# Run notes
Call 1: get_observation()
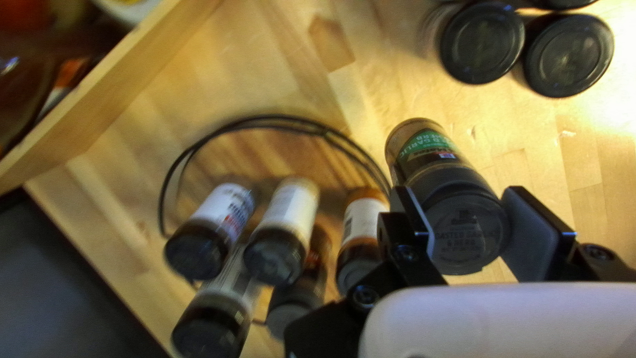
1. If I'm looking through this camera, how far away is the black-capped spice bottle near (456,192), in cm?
14.5
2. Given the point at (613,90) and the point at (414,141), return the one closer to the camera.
point at (414,141)
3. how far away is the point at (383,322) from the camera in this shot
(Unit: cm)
7.5
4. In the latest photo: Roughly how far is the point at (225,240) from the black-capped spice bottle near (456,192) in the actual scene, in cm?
17.7
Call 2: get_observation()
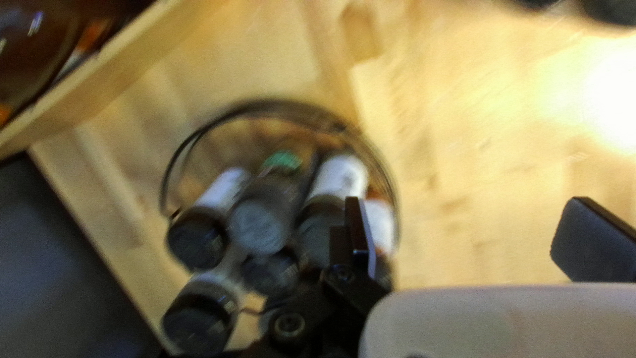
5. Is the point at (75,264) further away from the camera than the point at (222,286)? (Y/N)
Y
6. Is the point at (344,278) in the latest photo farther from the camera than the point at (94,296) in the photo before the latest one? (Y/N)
N
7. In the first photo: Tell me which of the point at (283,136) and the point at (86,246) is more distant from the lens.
point at (86,246)
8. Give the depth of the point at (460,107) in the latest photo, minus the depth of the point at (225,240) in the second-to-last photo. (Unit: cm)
4.2
